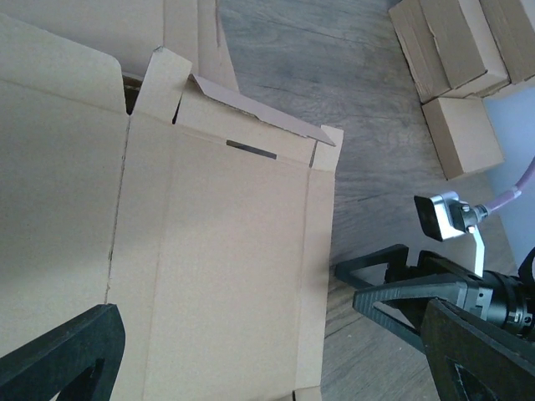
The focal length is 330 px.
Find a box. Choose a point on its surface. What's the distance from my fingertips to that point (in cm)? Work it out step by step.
Where the fingertips would meet: pixel (272, 322), depth ≈ 9.5 cm
Box: pixel (461, 129), depth ≈ 55.9 cm
Ahead = object depth - fingertip depth = 55.9 - 9.5 = 46.4 cm
Right of the fingertips ≈ 32.8 cm
Down from the fingertips ≈ -16.1 cm
Total distance = √(ahead² + right² + down²) = √(46.4² + 32.8² + (-16.1)²) = 59.1 cm
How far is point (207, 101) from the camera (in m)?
0.221
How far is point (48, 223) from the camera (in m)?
0.180
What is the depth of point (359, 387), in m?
0.325
